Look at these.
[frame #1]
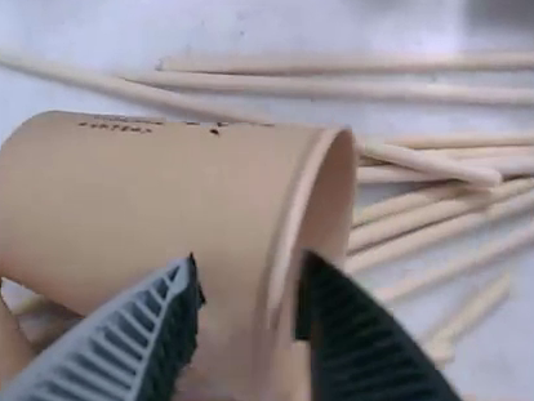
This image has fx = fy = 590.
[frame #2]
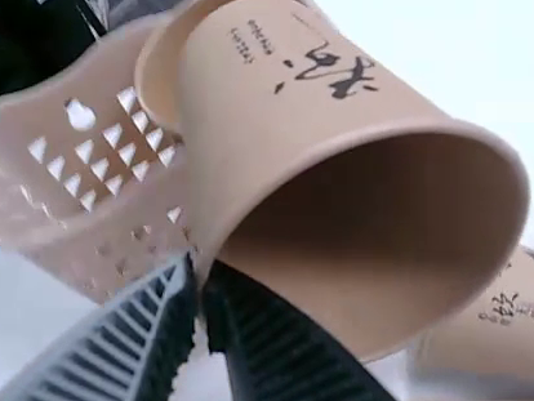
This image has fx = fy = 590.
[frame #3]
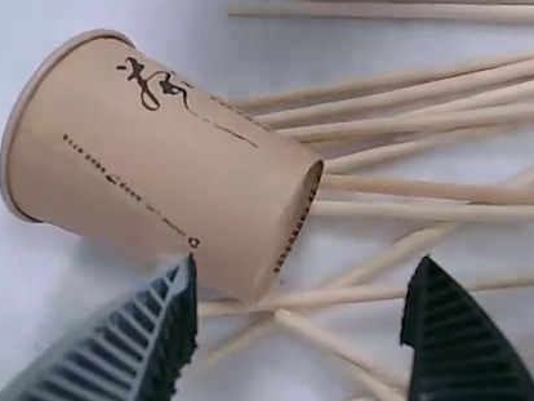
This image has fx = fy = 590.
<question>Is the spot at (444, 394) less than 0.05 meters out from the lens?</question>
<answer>No</answer>
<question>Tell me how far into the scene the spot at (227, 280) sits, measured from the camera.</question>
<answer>Roughly 0.151 meters</answer>
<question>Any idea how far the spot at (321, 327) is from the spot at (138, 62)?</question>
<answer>Roughly 0.097 meters</answer>
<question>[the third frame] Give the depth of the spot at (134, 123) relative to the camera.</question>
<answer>Roughly 0.149 meters</answer>
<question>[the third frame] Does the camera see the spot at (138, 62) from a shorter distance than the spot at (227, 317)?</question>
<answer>Yes</answer>
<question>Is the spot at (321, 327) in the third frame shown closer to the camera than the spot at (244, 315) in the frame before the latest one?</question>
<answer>No</answer>
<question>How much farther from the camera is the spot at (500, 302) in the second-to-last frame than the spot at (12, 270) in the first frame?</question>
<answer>0.114 meters</answer>
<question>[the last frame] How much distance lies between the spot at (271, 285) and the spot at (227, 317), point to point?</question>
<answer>Roughly 0.018 meters</answer>
